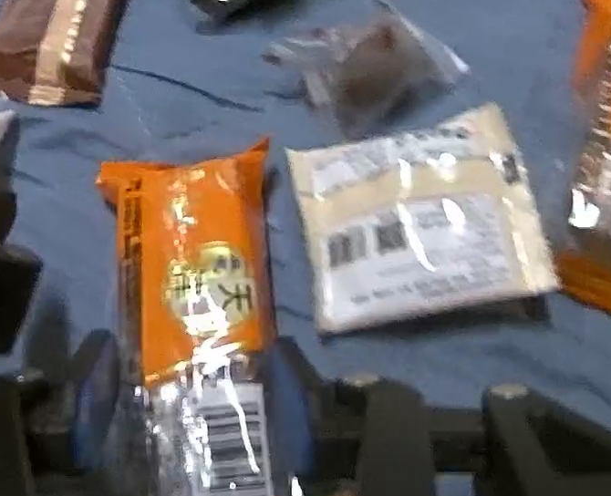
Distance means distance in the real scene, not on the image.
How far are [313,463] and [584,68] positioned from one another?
0.619 ft

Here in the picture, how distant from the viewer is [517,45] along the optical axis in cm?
25.9

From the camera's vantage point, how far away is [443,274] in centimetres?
21.0

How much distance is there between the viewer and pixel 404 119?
24.8 cm

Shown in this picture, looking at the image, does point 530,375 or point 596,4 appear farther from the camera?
point 596,4

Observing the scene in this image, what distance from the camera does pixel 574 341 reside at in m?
0.211

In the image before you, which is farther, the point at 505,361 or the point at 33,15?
the point at 33,15

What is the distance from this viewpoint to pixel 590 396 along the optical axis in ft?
0.666

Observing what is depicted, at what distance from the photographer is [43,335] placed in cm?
21.5

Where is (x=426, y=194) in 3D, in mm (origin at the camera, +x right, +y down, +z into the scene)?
(40, -17, 218)

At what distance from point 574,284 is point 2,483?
19.5 cm

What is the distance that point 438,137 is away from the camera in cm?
22.4

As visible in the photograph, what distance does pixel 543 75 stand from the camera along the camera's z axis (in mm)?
252

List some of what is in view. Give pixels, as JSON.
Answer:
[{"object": "orange foil snack packet", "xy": [188, 251]}]

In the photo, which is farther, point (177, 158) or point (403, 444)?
point (177, 158)

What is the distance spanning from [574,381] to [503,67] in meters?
0.125

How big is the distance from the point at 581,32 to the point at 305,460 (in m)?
0.235

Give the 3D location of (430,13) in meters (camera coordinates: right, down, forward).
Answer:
(0.055, -0.097, 0.268)
